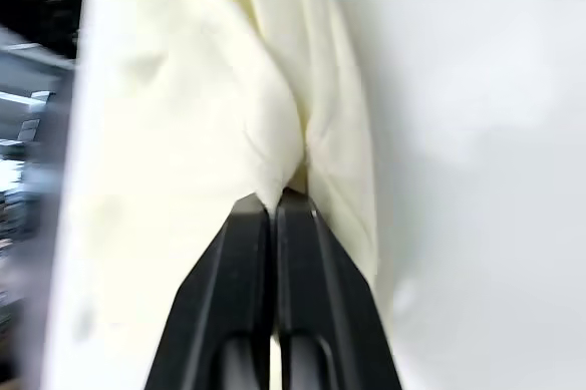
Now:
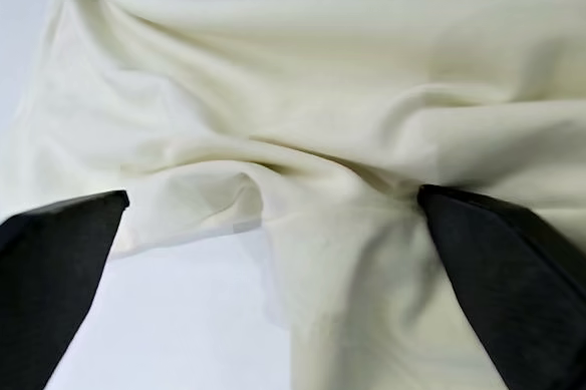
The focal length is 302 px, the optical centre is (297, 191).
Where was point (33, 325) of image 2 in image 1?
on the gripper
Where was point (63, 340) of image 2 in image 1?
on the gripper
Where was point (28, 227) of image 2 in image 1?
on the gripper
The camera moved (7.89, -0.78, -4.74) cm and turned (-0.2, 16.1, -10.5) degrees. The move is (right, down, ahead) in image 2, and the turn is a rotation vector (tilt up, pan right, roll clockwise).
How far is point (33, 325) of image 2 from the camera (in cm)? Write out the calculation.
Match in image 1: it moves with the camera, so can't triangulate
Depth ≈ 6.2 cm
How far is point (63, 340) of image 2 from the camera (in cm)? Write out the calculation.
Match in image 1: it moves with the camera, so can't triangulate
Depth ≈ 7.0 cm
